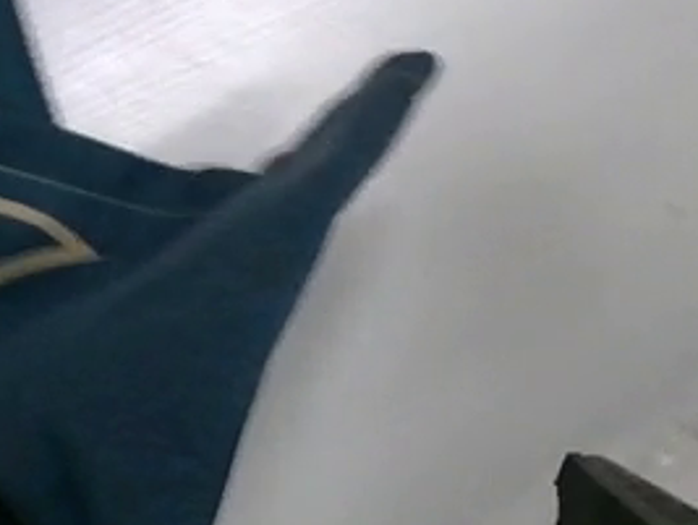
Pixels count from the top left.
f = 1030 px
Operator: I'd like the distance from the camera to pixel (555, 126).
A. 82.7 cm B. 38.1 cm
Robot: B
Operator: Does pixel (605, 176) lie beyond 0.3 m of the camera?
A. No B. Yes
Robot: B
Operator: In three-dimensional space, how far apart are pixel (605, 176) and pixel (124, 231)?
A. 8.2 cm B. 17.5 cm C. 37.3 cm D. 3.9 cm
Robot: B
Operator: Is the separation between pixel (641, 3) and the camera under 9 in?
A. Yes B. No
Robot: B
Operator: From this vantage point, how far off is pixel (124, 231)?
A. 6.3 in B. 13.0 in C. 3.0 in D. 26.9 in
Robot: B
